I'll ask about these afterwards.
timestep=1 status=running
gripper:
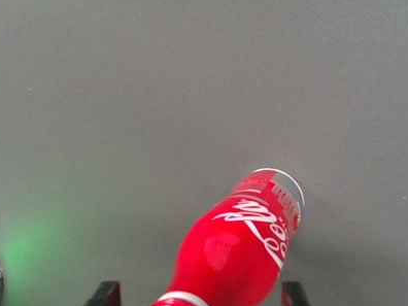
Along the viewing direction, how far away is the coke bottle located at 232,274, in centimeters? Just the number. 16.0
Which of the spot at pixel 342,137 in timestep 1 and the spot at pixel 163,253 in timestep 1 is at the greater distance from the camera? spot at pixel 163,253 in timestep 1
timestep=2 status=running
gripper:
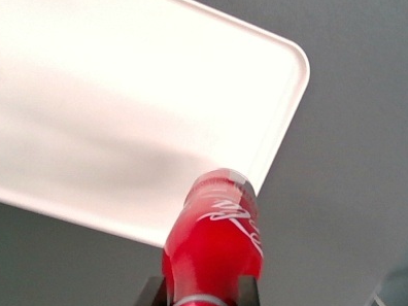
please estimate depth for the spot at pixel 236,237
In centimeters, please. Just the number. 17.0
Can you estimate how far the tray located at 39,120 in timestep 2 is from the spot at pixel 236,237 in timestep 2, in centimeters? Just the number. 31.3
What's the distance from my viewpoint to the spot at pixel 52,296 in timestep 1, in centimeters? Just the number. 38.2
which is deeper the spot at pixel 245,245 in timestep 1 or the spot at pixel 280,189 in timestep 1 spot at pixel 280,189 in timestep 1
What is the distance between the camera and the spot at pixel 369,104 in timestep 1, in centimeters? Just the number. 26.2
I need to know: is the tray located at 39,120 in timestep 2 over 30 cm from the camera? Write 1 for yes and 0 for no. 1
